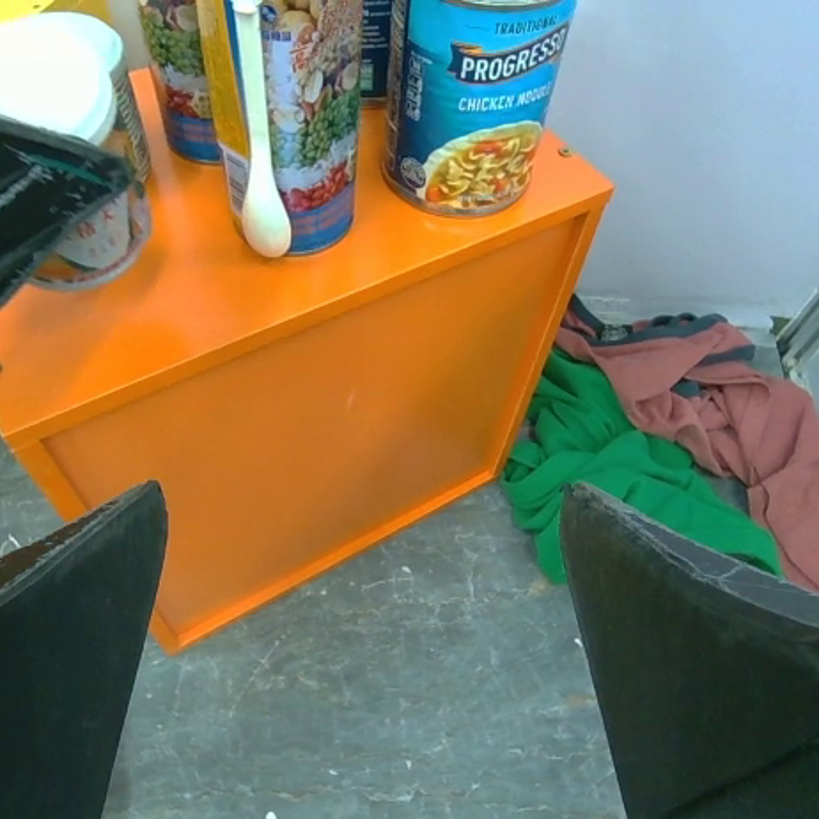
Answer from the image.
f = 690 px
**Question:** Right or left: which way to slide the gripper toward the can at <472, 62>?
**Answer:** Right

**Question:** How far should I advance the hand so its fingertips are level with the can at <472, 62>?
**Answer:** About 23.4cm

